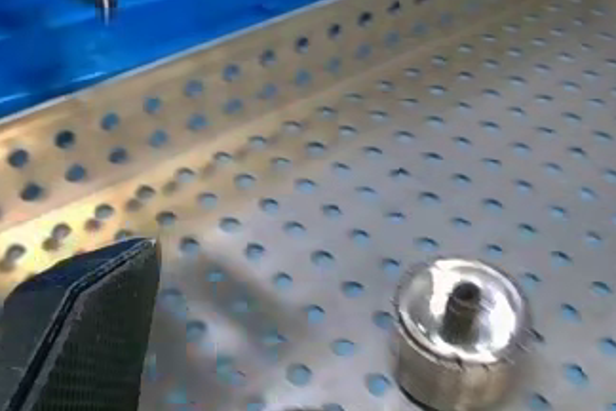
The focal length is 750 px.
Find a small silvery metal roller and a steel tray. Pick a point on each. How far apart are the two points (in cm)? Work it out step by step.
Small silvery metal roller: pixel (462, 314), depth ≈ 18.4 cm
Steel tray: pixel (594, 90), depth ≈ 29.4 cm
Difference in the image plane ≈ 10.1 cm
Depth difference = 29.4 - 18.4 = 11.0 cm
Total distance = √(difference in the image plane² + depth difference²) = √(10.1² + 11.0²) = 14.9 cm
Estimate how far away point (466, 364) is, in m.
0.177
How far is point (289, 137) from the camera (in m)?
0.271
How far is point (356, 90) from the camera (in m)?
0.291
